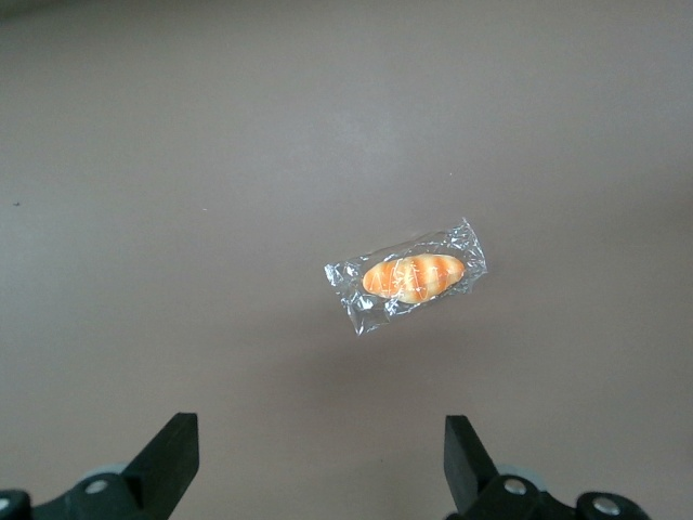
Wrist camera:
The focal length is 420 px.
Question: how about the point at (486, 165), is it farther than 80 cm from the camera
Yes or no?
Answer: no

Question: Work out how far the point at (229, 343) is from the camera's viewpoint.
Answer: 60.3 cm

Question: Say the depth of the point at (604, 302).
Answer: 57.4 cm

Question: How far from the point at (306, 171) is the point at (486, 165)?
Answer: 23.9 cm

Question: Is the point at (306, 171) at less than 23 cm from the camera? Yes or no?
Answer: no

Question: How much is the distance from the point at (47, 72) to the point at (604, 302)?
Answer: 82.0 cm

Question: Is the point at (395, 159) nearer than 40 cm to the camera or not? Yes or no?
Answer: no

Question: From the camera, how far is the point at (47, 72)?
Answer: 56.3 cm

